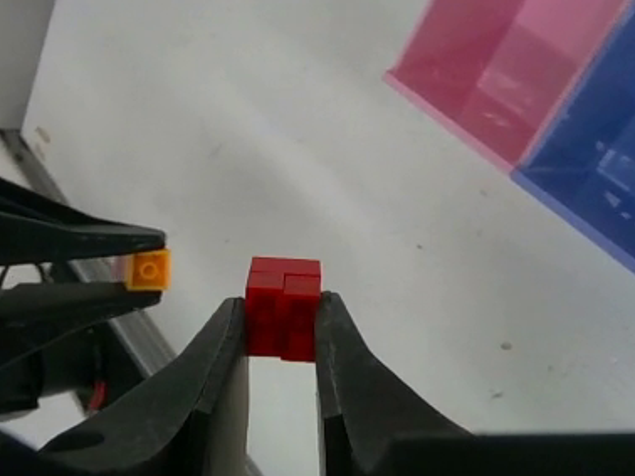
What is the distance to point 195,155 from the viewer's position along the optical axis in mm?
497

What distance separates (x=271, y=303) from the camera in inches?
5.56

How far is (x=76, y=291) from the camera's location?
23.8cm

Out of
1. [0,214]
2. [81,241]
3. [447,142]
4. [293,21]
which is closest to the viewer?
[0,214]

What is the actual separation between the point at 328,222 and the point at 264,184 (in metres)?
0.06

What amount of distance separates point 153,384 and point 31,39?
73.8cm

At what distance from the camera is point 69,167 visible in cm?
62.9

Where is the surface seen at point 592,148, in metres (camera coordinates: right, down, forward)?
(0.116, -0.038, 0.280)

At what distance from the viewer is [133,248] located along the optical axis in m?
0.25

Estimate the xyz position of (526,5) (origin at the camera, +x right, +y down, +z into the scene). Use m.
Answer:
(0.100, -0.111, 0.314)

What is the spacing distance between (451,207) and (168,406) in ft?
0.94

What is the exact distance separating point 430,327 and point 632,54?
0.18m

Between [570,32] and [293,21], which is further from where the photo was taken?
[293,21]

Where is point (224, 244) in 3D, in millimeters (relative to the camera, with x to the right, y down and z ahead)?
(-68, 5, 483)

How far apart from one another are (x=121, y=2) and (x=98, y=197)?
0.564ft

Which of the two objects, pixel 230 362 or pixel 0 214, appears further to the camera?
pixel 0 214

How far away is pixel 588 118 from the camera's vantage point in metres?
0.26

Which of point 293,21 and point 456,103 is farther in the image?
point 293,21

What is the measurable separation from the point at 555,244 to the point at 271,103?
0.21m

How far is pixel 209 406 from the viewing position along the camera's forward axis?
0.09 meters

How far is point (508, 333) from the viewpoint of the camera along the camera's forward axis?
1.108 ft

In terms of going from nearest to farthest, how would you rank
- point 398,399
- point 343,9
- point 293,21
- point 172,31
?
point 398,399, point 343,9, point 293,21, point 172,31

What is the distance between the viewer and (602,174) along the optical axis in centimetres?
29.7
